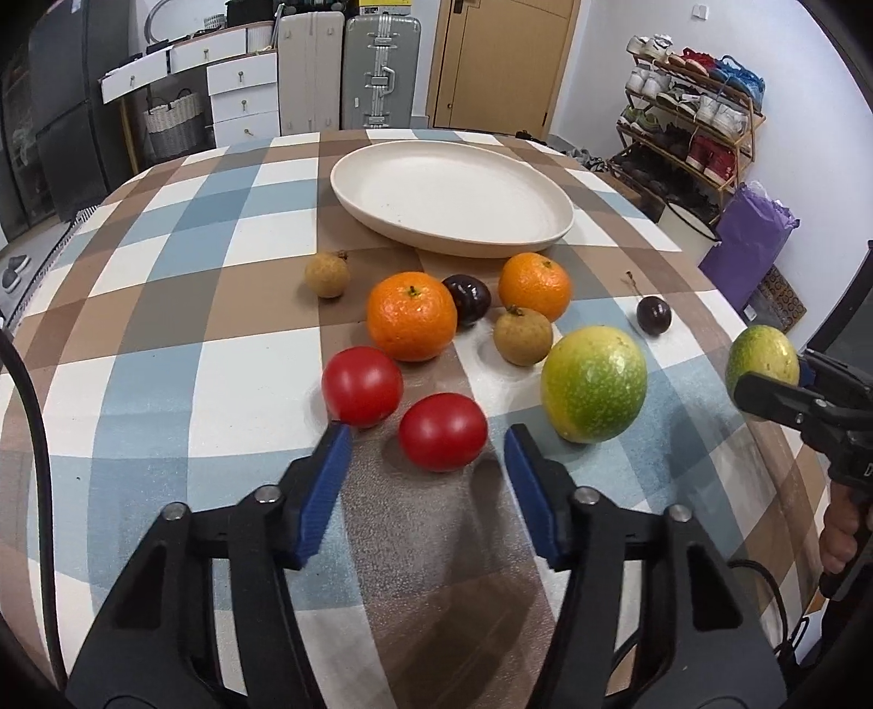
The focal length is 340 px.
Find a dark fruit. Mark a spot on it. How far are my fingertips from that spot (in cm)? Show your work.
Where the fingertips would meet: pixel (426, 429), depth: about 13.1 cm
Dark fruit: pixel (471, 296), depth: about 17.0 cm
Forward = object depth - fingertip depth = 17.0 - 13.1 = 3.9 cm
Right of the fingertips: about 2.3 cm
Down from the fingertips: about -5.8 cm
Total distance = sqrt(forward^2 + right^2 + down^2) = sqrt(3.9^2 + 2.3^2 + (-5.8)^2) = 7.4 cm
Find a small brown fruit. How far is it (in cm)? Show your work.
Pixel: (522, 331)
Edge pixels: (510, 362), (535, 311)
Size in the image = sqrt((535 - 510)^2 + (362 - 311)^2) = 57 px
Actual size: about 2.8 cm
Depth = focal length * actual size / size in the image = 340 * 2.8 / 57 = 16.7 cm
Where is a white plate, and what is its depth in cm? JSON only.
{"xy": [447, 198], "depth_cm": 28.9}
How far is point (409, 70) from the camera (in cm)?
128.5
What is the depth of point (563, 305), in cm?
17.4
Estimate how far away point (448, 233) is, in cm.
24.7
